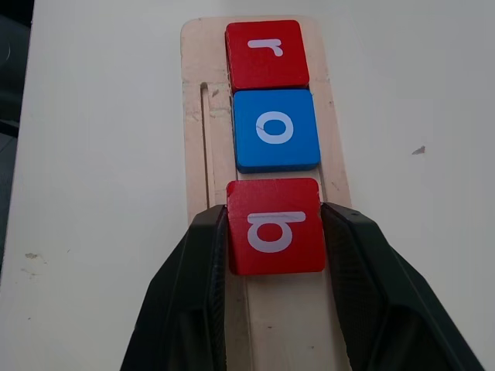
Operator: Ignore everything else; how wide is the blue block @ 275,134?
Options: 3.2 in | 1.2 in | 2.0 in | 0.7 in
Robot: 1.2 in
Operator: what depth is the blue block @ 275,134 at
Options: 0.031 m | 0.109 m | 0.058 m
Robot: 0.109 m
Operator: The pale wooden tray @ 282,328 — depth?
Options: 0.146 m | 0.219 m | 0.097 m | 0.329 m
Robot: 0.097 m
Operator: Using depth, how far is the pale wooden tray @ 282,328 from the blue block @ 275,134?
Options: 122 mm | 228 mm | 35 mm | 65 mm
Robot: 65 mm
